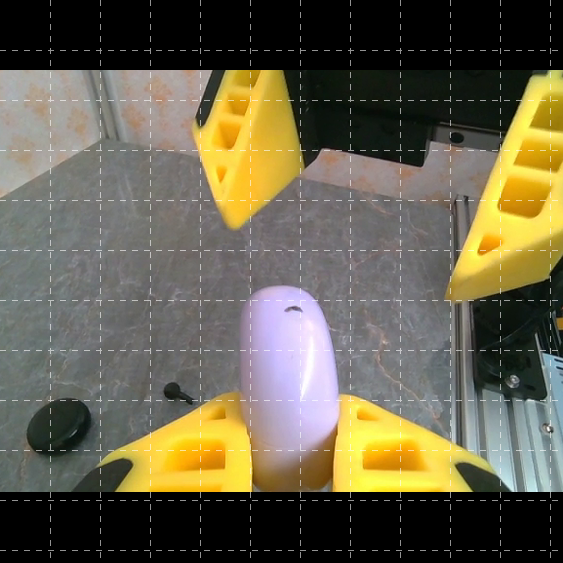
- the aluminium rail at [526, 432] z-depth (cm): 36
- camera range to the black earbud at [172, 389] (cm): 37
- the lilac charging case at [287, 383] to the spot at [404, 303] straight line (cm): 44
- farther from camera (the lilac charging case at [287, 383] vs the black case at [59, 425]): black case
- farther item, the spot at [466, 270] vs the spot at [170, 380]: spot at [170, 380]
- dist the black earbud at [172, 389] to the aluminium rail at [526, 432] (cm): 34
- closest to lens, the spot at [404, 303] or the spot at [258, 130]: spot at [258, 130]
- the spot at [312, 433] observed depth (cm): 7
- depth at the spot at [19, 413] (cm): 36
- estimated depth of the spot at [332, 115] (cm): 17
